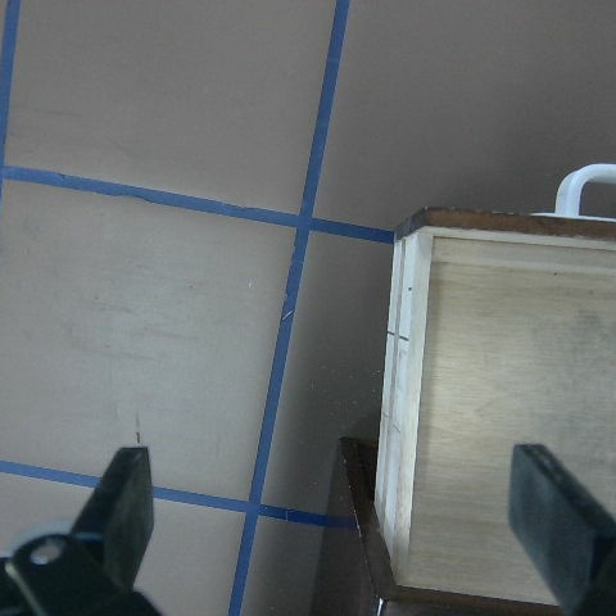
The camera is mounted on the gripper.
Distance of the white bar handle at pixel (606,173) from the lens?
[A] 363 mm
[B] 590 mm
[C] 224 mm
A

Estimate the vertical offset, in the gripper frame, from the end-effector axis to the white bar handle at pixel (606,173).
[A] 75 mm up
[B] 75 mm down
A

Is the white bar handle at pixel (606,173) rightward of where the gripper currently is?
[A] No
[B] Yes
B

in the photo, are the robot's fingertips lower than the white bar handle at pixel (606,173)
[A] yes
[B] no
A

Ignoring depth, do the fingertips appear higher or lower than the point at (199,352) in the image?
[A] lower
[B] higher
A

